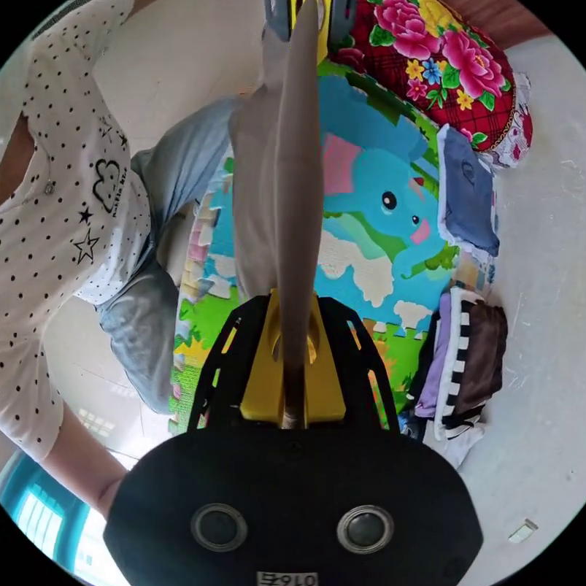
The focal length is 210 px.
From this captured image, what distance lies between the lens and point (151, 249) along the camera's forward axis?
2.460ft

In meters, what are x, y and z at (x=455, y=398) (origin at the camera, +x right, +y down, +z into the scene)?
(0.637, 0.410, 0.594)

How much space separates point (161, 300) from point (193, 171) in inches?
20.93

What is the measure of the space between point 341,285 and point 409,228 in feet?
1.126

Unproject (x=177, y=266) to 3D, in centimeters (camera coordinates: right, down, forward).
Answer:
(-74.9, -16.9, 120.8)

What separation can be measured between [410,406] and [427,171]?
1010 mm

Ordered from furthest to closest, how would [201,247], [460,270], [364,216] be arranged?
[460,270] → [364,216] → [201,247]

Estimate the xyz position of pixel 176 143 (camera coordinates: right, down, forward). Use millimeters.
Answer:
(-404, -518, 532)

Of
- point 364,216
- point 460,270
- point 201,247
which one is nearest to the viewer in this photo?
point 201,247

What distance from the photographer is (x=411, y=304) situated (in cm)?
69.7

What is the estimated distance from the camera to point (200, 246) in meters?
0.507

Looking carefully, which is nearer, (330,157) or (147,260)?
(330,157)

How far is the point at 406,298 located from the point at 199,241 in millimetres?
708

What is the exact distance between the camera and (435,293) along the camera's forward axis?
0.725 meters

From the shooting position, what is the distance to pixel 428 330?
73.9 centimetres

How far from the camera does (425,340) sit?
0.742 meters

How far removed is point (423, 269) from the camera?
27.27 inches

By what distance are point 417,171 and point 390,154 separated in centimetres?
14.0

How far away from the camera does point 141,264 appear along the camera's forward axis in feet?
2.417

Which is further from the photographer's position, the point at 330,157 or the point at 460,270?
the point at 460,270

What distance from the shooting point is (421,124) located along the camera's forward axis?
0.606 metres

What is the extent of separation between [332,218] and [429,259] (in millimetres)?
439
